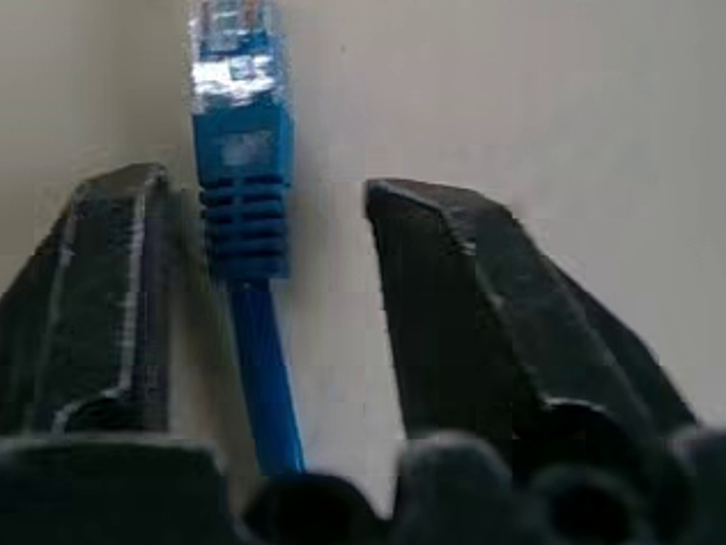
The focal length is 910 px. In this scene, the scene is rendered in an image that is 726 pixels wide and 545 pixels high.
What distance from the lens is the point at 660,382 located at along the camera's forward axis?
7.1 centimetres

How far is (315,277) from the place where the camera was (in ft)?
0.39

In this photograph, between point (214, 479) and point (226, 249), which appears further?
point (226, 249)

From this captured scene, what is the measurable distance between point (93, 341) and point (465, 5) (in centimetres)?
8.3

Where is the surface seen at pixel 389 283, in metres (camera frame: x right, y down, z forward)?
(0.003, 0.001, 0.106)

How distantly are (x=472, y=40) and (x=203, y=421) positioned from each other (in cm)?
6.3

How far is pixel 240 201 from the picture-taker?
10.6 cm

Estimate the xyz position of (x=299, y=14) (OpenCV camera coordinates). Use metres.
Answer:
(-0.009, -0.035, 0.123)

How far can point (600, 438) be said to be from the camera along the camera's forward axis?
6.8 cm

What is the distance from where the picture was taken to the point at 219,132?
10.5 centimetres

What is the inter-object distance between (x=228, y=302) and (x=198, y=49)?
0.104 ft

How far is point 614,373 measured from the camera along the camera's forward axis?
0.230ft

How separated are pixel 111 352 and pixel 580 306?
0.04 m

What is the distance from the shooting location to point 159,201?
0.325 ft

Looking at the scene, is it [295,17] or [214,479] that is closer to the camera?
[214,479]

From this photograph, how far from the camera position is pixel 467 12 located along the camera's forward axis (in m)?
0.13

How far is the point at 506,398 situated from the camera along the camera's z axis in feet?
0.23

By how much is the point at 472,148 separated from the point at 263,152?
0.107 feet

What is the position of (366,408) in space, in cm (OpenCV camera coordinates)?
(0.0, 1.6, 11.5)
